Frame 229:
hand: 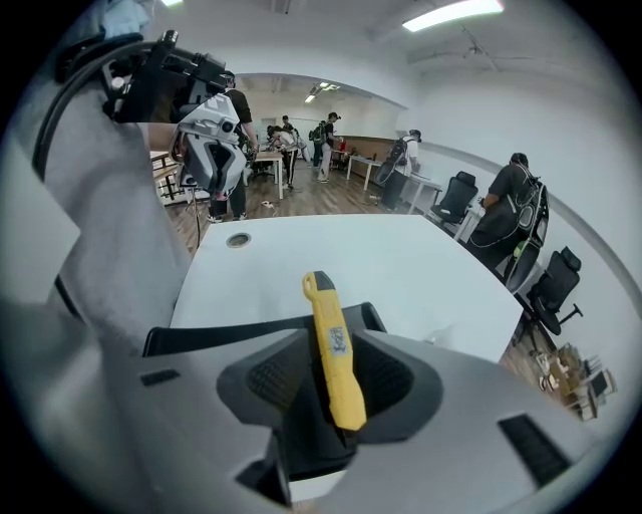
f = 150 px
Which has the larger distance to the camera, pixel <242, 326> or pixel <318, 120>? pixel <318, 120>
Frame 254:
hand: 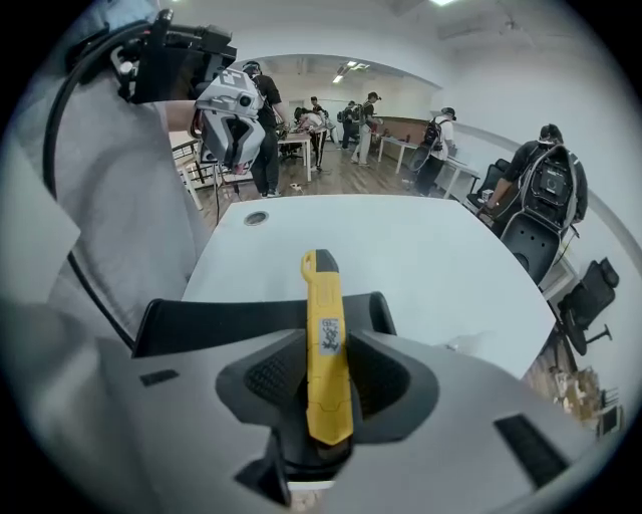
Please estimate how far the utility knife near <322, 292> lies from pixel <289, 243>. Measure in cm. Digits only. 21.1
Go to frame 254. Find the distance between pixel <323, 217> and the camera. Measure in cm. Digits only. 36.6
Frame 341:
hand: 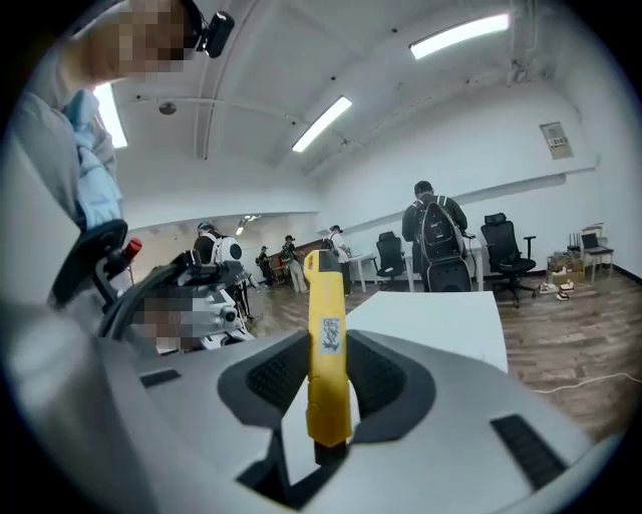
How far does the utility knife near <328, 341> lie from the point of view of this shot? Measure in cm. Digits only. 10.0
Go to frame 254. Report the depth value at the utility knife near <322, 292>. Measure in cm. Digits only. 11.1
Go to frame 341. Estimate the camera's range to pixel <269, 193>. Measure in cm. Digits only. 297.4
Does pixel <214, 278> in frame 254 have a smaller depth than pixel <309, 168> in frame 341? Yes
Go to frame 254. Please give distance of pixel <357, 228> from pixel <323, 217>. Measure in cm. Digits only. 8.8
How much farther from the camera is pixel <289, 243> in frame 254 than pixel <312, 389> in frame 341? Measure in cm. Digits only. 21.7
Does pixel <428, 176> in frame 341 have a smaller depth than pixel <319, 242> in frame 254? No
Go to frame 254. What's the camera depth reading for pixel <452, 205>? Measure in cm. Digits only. 48.2
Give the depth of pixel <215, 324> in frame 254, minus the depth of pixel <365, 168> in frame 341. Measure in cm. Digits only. -257.6
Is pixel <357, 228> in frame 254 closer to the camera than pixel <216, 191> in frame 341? Yes
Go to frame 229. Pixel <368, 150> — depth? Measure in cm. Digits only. 346.9
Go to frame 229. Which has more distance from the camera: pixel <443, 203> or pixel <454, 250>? pixel <443, 203>
